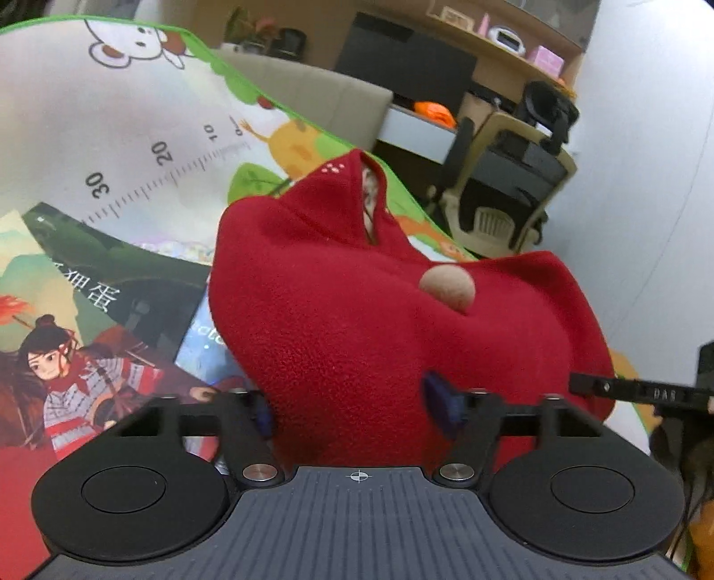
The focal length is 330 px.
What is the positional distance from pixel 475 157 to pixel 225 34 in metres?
1.435

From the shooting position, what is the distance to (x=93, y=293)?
0.188 meters

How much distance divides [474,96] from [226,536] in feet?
6.653

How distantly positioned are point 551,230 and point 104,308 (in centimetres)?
167.3

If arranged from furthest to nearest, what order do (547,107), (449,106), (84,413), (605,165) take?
(449,106), (605,165), (547,107), (84,413)

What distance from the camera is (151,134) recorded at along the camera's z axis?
32.0 cm

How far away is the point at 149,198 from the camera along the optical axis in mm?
318

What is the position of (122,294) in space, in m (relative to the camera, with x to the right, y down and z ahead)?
(-0.175, -0.001, 0.204)

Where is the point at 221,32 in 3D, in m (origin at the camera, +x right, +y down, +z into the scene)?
(-0.816, -1.574, 1.407)

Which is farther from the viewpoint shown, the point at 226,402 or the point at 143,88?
the point at 143,88

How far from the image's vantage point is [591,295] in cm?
103.0

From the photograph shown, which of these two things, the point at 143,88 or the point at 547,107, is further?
the point at 547,107

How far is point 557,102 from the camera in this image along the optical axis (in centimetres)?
82.9

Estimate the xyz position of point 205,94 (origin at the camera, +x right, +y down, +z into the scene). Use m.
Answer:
(-0.248, -0.326, 0.430)

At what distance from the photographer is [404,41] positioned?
1370 millimetres

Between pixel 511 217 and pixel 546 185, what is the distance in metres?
0.198

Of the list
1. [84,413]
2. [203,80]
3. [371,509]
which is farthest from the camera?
[203,80]

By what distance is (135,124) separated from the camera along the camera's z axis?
0.298 meters

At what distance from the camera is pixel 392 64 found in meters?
1.418

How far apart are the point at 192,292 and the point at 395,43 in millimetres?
1764

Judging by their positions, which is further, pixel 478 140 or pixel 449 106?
pixel 449 106

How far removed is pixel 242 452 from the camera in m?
0.067

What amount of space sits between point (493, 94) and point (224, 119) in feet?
5.613
